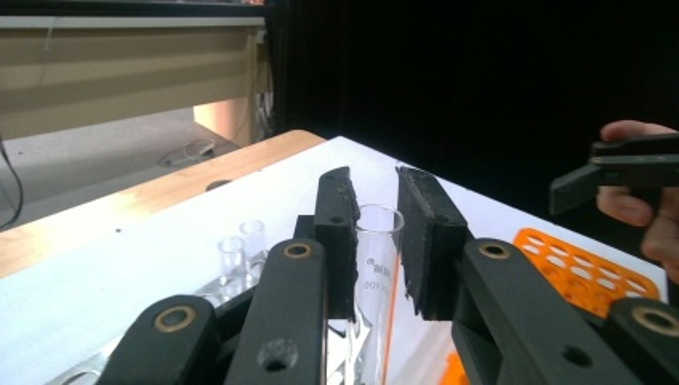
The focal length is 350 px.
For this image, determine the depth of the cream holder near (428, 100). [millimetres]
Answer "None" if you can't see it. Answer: None
